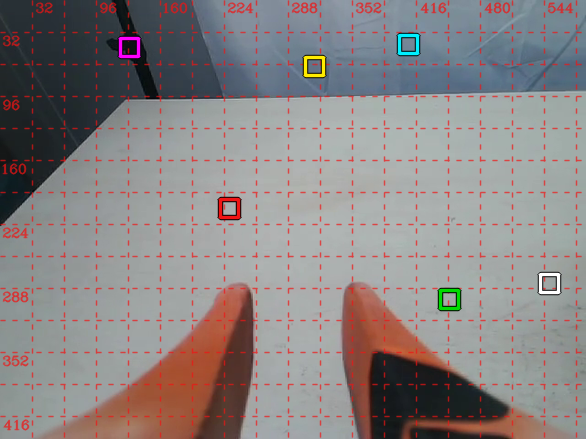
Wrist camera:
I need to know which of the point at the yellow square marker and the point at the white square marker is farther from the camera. the point at the yellow square marker
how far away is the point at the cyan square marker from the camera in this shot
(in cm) 64.0 cm
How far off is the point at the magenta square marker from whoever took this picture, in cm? 72.6 cm
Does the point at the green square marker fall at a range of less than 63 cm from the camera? yes
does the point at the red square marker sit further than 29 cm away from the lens yes
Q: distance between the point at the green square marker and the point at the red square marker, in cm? 24.1 cm
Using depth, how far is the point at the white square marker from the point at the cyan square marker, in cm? 40.0 cm
